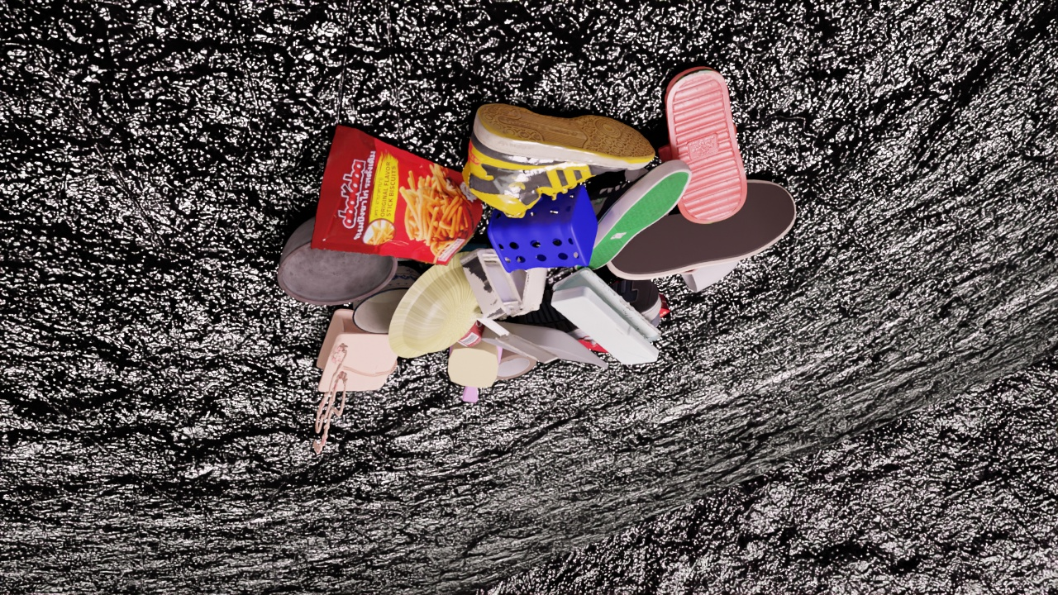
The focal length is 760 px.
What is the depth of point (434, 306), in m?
1.057
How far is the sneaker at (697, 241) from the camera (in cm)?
116.2
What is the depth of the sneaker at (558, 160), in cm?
91.7
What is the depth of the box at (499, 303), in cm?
104.7
